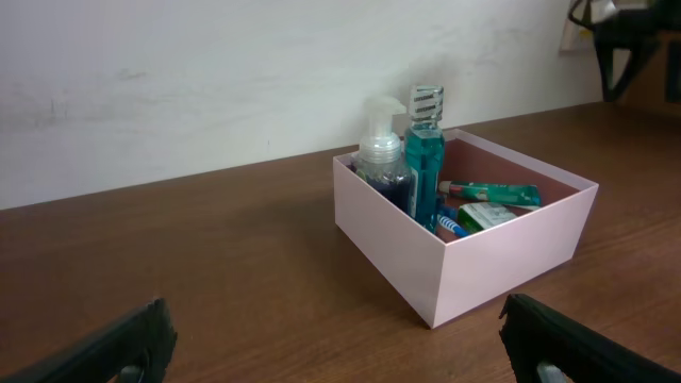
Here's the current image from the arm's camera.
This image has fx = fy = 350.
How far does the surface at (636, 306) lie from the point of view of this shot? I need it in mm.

313 millimetres.

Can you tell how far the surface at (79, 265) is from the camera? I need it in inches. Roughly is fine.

15 inches.

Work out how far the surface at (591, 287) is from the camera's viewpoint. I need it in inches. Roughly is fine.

13 inches.

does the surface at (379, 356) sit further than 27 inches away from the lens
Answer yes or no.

No.

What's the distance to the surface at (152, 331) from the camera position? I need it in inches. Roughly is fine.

3 inches.

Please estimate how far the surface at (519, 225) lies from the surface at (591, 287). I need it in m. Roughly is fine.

0.13 metres.

